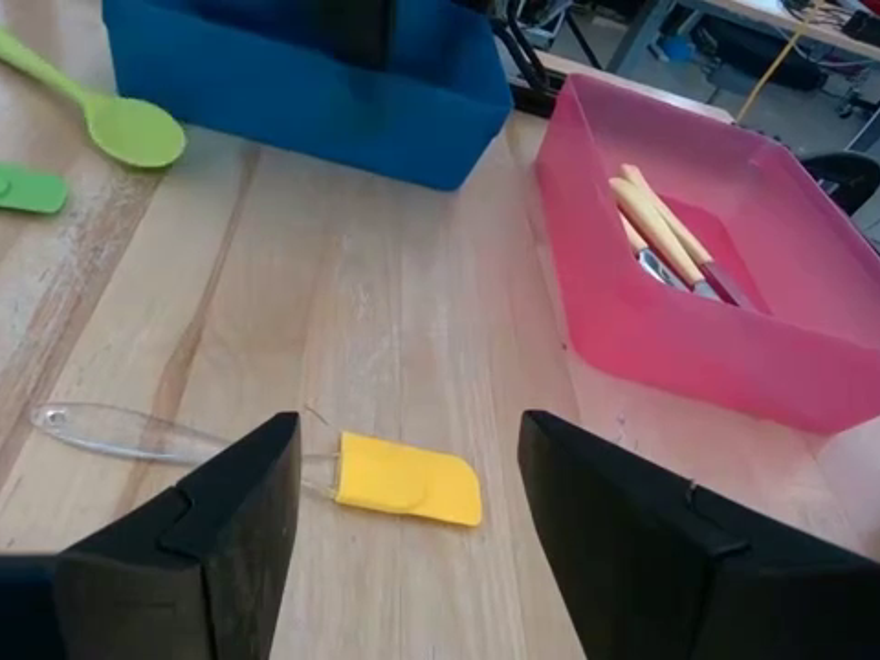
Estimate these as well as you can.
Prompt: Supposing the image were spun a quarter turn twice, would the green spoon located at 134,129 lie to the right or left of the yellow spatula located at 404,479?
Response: Right.

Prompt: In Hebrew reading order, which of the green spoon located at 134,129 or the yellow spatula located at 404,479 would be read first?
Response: The yellow spatula.

